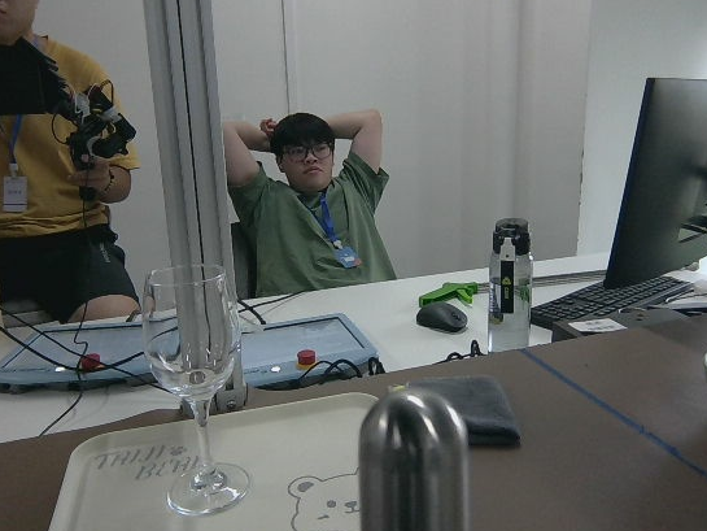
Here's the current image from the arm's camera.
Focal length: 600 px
### What's the distance from my viewpoint to the spot at pixel (452, 274), in cm?
Approx. 155 centimetres

### Please tell me the depth of the spot at pixel (584, 7) as seen from the camera. Use cm.
Approx. 217 centimetres

### How much distance separates the camera from the spot at pixel (332, 44), in cm?
Approx. 253 centimetres

### Which is closer to the camera if you compare the spot at pixel (53, 295) and the spot at pixel (0, 75)?
The spot at pixel (0, 75)

### Is the spot at pixel (26, 348) less than 50 centimetres out from the lens? Write 1 for yes and 0 for no.
0

### Please give distance of the spot at pixel (26, 348) from the spot at pixel (0, 75). Use cm.
Approx. 47 centimetres

### I need the actual distance from the spot at pixel (584, 7) to the spot at pixel (452, 274), not the on-screen one. Use cm.
Approx. 129 centimetres

